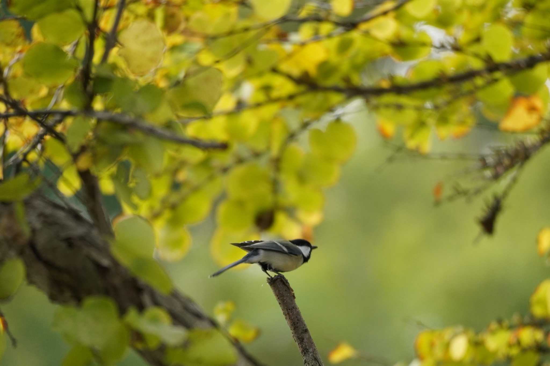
Jaw opening for the yellow leaf at 142,46? (Unit: cm) 5.5 cm
How wide does the bird measure? (Unit: cm) 4.5 cm
What is the maximum extent of the green leaf at 155,327? (Unit: cm) 5.5 cm
How long is the bird, measured along its longest visible side? (Unit: cm) 15.4 cm
Which is nearer to the camera, would you say: the green leaf at 155,327 or the bird? The green leaf
